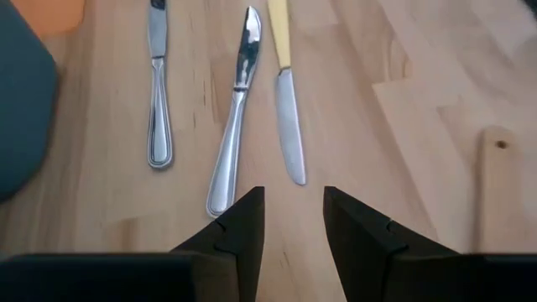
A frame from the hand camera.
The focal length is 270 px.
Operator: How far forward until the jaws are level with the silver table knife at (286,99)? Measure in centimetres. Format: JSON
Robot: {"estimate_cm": 14.1}
